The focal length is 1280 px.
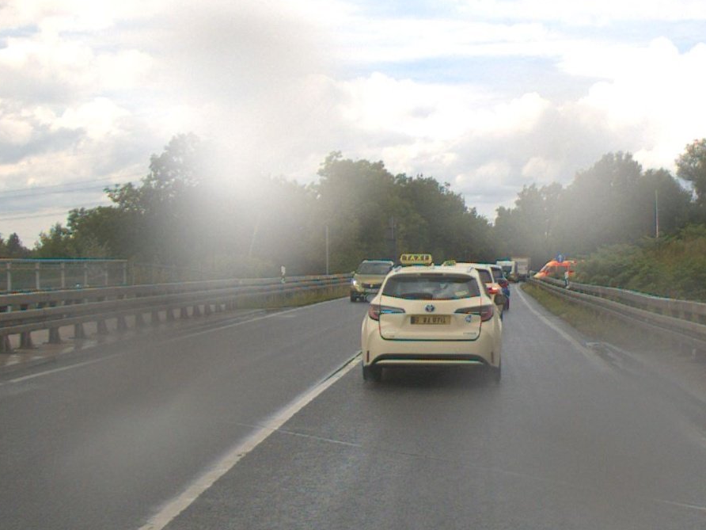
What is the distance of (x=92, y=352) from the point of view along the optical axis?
21.0m

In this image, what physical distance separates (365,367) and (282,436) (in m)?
4.61

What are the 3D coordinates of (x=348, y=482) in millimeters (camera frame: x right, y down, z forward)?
(-27, 1429, 8863)

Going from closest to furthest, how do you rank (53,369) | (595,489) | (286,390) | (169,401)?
1. (595,489)
2. (169,401)
3. (286,390)
4. (53,369)

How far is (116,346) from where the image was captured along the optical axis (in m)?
22.0

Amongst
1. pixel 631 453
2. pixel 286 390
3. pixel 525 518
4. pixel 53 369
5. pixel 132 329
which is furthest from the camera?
pixel 132 329

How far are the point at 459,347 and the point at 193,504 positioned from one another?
7369 millimetres

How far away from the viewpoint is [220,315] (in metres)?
33.1

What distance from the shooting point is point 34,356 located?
1920 cm

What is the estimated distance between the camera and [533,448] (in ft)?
33.5

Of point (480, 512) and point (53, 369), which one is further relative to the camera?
point (53, 369)

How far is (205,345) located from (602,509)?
52.2 feet

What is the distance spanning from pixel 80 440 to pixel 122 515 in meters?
3.02

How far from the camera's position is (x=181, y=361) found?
19.4 metres

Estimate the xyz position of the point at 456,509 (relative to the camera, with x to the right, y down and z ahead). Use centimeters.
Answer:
(63, 142, 778)

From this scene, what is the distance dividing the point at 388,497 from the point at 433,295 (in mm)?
7123

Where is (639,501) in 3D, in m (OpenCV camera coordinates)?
(1.81, 1.43, 8.00)

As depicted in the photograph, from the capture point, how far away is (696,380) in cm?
1527

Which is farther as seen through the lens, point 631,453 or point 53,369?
point 53,369

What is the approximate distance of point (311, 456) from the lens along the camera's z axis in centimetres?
1006

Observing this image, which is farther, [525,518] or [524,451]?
[524,451]

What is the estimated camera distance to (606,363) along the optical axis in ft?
64.0

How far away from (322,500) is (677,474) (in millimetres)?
2675
